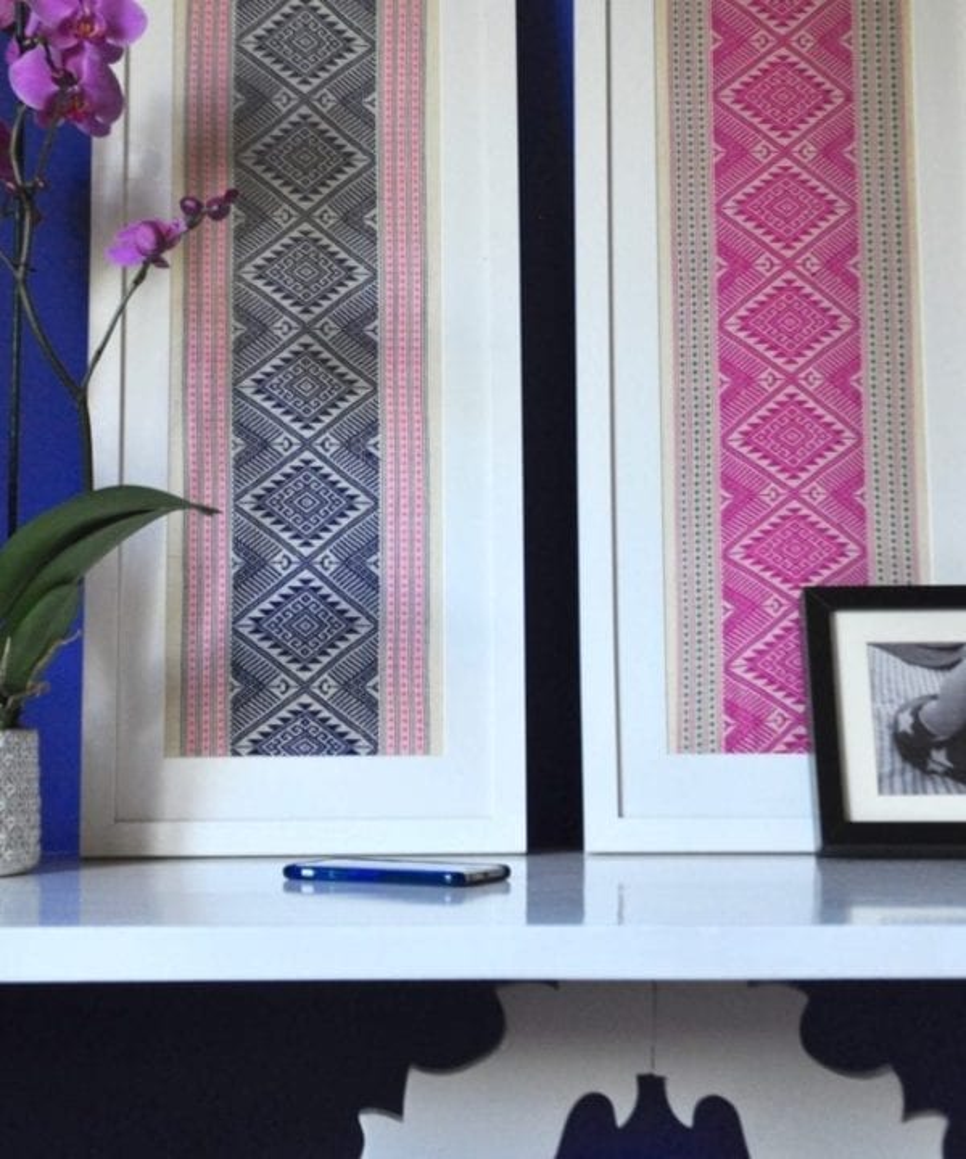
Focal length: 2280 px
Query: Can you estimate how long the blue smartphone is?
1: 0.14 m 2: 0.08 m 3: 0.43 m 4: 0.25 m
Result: 1: 0.14 m
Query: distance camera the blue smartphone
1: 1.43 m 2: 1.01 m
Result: 1: 1.43 m
